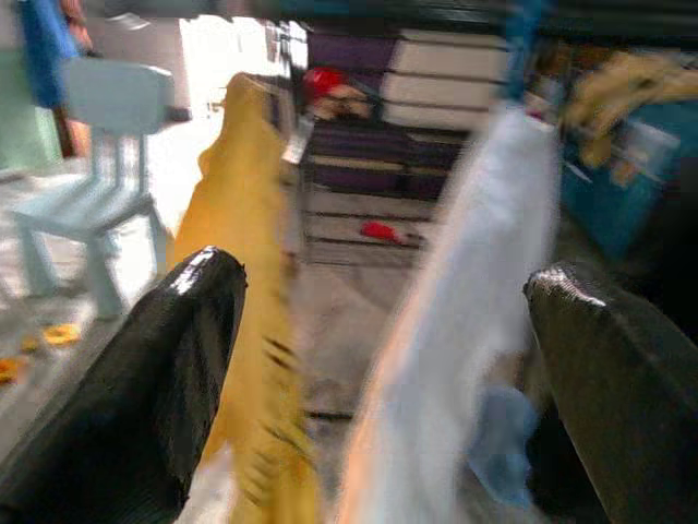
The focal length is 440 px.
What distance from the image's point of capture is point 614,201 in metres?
0.860

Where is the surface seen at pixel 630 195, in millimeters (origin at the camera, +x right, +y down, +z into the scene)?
(528, -117, 824)

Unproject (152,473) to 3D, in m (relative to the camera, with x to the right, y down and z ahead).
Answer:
(-0.028, 0.030, 0.063)

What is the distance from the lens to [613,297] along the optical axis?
0.252 feet

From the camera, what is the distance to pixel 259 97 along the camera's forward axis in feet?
0.879

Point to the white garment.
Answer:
[458, 284]

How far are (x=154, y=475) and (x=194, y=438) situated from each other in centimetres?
1.2

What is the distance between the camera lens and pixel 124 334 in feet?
0.214

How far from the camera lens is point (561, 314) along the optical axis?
86 millimetres

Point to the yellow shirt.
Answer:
(245, 218)

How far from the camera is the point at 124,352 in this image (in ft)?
0.203

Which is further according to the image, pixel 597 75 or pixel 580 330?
pixel 597 75

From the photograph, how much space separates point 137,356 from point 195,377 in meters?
0.014

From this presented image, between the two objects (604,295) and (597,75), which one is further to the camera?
(597,75)

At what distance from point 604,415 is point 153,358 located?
72 mm

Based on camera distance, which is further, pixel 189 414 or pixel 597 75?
pixel 597 75

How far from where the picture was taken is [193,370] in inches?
2.84

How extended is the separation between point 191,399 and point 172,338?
0.49 inches

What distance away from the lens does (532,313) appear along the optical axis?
0.100m
